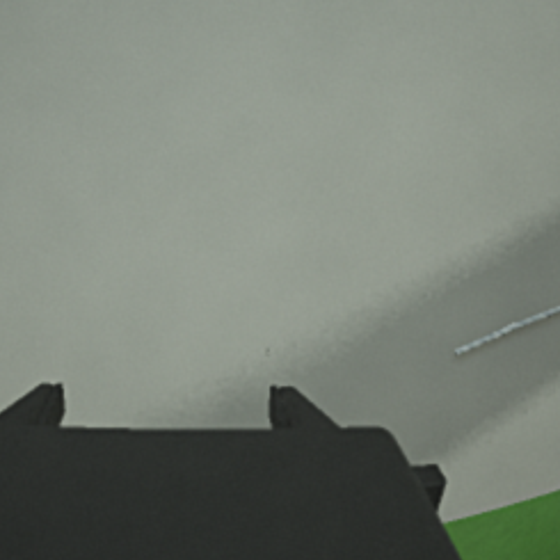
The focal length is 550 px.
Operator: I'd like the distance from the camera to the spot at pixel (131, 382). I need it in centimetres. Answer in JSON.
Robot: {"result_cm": 24.0}
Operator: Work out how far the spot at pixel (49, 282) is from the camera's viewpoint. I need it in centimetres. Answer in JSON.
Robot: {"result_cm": 21.8}
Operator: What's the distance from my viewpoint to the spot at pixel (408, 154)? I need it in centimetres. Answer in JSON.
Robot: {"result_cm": 22.6}
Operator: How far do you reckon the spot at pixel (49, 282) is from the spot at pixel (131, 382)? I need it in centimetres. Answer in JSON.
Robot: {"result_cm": 6.0}
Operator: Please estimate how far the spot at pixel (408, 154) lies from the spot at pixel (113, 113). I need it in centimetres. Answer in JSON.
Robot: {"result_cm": 12.2}
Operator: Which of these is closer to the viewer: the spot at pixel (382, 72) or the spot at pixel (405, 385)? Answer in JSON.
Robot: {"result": "spot at pixel (382, 72)"}
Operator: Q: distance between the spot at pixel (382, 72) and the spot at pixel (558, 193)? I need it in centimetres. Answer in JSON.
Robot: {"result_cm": 10.6}
